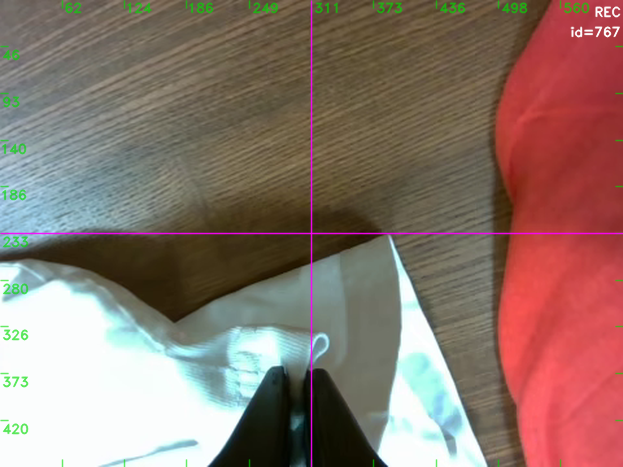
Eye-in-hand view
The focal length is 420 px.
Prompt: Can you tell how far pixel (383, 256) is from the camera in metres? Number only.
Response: 0.203

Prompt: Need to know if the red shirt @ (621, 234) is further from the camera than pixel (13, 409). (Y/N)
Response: N

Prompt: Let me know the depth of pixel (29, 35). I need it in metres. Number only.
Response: 0.182

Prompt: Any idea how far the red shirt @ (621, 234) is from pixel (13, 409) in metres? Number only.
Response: 0.316

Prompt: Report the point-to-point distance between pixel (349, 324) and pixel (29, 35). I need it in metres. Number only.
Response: 0.196

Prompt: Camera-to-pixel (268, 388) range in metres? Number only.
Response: 0.080

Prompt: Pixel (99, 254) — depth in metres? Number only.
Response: 0.211

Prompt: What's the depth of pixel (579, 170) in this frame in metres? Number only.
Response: 0.184

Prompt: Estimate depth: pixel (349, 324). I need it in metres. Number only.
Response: 0.206

